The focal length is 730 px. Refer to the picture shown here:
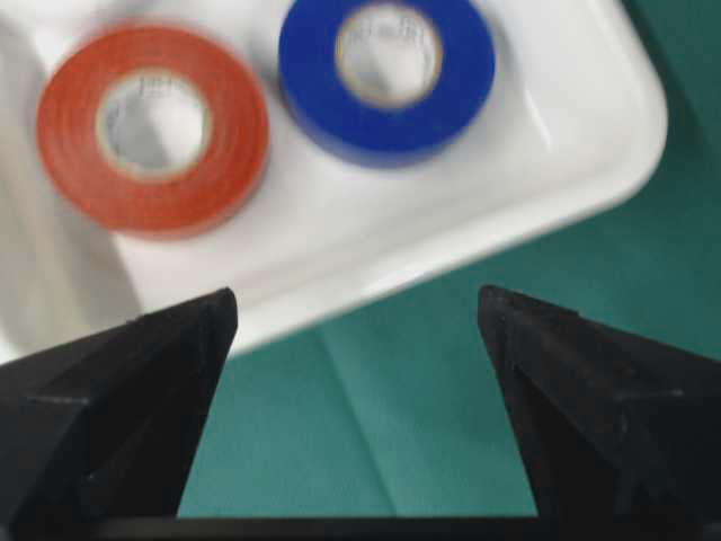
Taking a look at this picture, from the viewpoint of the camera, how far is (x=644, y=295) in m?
0.27

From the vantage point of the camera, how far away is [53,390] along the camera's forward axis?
93 millimetres

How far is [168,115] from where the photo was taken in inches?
9.63

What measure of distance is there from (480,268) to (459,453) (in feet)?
0.21

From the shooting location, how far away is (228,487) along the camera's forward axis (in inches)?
9.63

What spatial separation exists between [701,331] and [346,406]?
0.432 feet

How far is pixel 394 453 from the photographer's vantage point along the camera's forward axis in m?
0.25

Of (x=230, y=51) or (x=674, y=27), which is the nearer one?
(x=230, y=51)

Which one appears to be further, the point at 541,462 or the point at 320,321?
the point at 320,321

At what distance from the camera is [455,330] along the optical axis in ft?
0.85

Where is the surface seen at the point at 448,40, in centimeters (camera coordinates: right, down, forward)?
(3.3, -8.4, 25.5)

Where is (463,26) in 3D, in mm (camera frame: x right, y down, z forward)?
(38, -89, 256)

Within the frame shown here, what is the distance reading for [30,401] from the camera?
3.51 inches

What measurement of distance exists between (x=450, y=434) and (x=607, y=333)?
0.478 ft

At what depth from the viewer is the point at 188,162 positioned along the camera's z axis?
240mm

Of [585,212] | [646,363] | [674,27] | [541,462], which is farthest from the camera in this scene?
[674,27]

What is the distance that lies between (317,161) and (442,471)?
0.385 feet

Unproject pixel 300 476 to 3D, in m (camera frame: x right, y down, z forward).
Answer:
(-0.019, 0.065, 0.247)

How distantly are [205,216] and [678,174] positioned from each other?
0.575 ft

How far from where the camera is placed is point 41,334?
220 millimetres

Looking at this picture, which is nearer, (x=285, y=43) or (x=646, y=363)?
(x=646, y=363)

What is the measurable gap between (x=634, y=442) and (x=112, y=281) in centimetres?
20.1

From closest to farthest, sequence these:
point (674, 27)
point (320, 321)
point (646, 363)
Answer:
point (646, 363) → point (320, 321) → point (674, 27)
